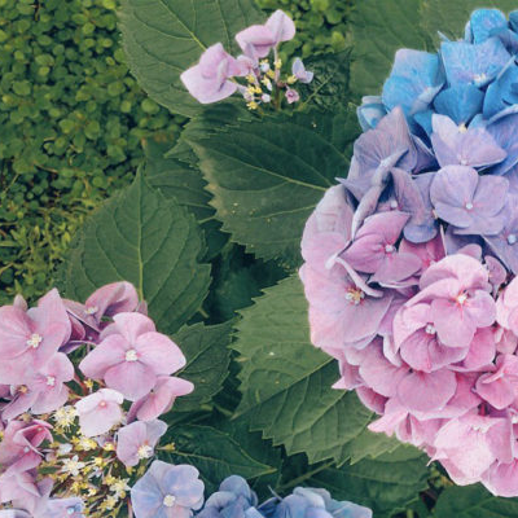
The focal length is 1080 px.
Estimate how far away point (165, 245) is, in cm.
52.1
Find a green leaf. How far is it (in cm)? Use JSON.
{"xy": [298, 383], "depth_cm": 48.6}
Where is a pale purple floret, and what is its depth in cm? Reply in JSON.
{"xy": [132, 356], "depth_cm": 42.8}
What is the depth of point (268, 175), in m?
0.491
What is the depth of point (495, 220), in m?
0.378
